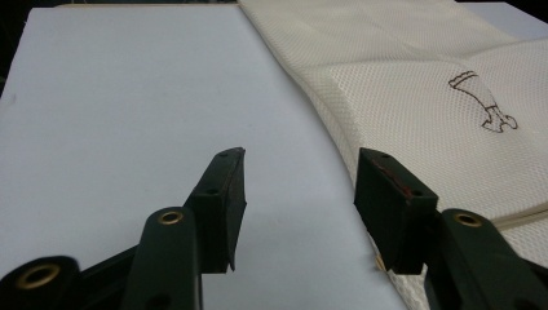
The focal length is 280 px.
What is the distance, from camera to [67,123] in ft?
0.685

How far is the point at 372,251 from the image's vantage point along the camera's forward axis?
0.575ft

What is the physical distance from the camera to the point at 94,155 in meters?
0.194

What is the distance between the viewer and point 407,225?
0.241 feet

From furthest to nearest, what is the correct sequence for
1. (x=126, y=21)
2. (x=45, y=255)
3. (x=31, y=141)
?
(x=126, y=21) → (x=31, y=141) → (x=45, y=255)

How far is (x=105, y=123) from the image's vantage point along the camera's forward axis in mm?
214

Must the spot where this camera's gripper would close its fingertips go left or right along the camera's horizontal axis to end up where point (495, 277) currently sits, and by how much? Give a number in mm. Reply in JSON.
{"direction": "right", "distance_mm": 31}

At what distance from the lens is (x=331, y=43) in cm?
33.6

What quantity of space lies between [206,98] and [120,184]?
0.335 ft

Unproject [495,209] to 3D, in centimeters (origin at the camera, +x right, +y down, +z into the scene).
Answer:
(16.1, 4.0, 20.2)

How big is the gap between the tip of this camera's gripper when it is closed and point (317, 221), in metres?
0.081

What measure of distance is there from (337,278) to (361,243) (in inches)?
1.12

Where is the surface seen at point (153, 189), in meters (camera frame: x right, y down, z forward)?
(-0.079, 0.022, 0.183)

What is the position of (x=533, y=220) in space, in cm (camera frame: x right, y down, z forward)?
(18.4, 4.6, 19.8)

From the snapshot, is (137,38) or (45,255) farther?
(137,38)

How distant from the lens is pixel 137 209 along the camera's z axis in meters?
0.173

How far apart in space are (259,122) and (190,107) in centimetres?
5.9

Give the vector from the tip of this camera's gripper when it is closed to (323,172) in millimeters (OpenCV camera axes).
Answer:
(28, 5, 98)

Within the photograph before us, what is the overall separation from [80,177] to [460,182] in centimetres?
27.3

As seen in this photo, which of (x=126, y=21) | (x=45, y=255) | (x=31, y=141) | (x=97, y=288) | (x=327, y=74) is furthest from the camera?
(x=126, y=21)

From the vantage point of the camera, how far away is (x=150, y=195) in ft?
0.589

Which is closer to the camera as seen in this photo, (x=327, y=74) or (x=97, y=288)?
(x=97, y=288)

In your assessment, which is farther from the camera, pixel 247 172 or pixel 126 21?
pixel 126 21

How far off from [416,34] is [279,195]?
342 mm

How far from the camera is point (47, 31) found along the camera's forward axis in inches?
11.08

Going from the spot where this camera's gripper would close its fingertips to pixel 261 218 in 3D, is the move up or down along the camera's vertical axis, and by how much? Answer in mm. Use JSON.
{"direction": "down", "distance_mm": 33}

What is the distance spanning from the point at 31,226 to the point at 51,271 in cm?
14.1
